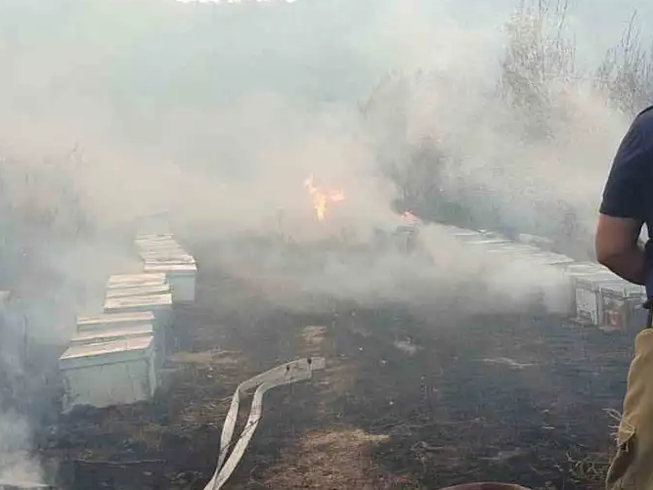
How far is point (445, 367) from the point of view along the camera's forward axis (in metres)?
6.88

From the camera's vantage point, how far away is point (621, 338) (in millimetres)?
7661

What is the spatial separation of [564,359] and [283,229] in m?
11.7

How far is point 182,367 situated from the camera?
7456 mm

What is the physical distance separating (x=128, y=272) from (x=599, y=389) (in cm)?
635

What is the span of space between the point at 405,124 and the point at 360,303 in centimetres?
1060

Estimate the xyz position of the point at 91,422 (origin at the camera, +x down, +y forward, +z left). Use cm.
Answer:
(135, 588, 178)

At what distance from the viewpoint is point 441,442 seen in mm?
5040

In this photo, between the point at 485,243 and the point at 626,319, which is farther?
the point at 485,243

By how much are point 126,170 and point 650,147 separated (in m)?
20.8

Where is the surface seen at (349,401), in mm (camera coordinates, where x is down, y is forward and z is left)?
(1278, 6045, -192)

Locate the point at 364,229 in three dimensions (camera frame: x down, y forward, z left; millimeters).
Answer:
(-342, 16113, -832)

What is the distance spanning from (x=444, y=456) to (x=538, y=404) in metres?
1.27

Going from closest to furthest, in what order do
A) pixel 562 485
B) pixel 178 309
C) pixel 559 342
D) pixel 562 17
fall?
pixel 562 485 → pixel 559 342 → pixel 178 309 → pixel 562 17

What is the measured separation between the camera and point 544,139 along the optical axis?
14570mm

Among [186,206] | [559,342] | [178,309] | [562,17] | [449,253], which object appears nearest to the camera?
[559,342]

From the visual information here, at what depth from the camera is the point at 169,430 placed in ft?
18.4

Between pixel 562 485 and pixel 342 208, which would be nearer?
pixel 562 485

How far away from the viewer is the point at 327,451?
505 centimetres

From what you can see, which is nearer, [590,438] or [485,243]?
[590,438]

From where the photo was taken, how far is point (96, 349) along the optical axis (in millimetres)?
6098

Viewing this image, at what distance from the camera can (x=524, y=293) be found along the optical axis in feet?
32.6

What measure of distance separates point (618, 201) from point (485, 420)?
12.3 ft
